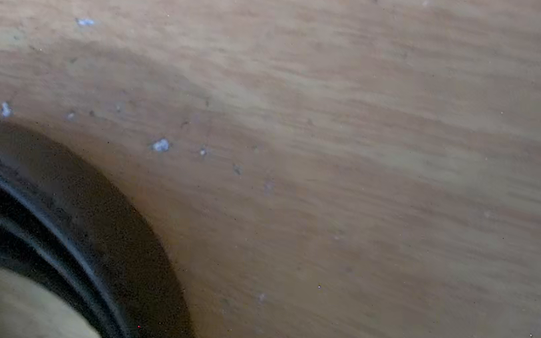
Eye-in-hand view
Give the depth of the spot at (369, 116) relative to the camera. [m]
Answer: 0.110m.
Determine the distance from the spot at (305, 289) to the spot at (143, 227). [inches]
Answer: 1.6in.
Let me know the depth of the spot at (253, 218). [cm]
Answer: 11.2cm.
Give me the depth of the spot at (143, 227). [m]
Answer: 0.109m.
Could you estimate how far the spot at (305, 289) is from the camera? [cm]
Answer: 11.4cm.
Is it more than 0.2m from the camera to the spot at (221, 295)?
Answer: Nope.
